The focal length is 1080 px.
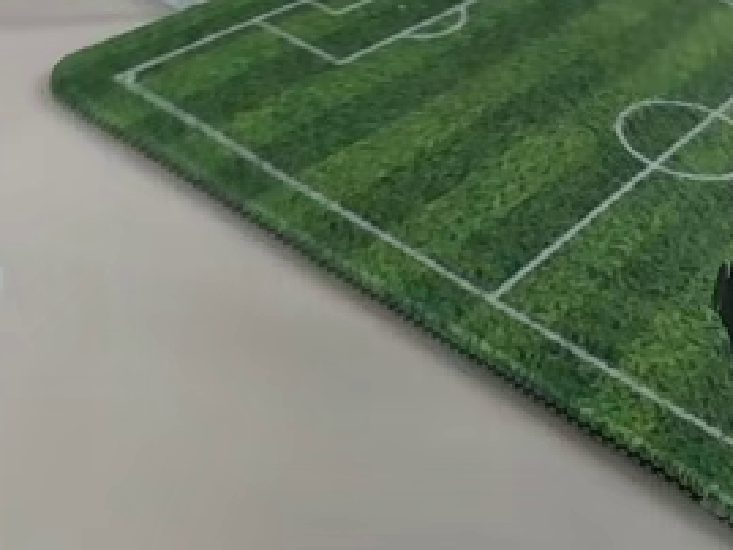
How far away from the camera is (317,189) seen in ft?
0.718

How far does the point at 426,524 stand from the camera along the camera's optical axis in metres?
0.157

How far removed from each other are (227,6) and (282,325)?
0.122 metres

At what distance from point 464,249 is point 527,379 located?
0.120ft

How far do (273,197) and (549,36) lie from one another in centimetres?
11.2

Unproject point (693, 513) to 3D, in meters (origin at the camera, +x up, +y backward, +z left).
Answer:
(-0.035, -0.165, -0.048)

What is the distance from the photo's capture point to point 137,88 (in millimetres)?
239

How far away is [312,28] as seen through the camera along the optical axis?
0.904 feet

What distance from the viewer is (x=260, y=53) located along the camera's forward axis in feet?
0.855

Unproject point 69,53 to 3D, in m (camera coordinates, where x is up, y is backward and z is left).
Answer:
(0.054, -0.252, 0.072)

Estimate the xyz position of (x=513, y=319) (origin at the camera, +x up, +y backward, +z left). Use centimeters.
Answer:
(-0.8, -19.4, -2.6)

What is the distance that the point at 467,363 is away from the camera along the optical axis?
187 millimetres

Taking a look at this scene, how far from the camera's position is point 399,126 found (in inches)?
9.54

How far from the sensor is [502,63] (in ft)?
0.900

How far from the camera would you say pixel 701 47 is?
296mm
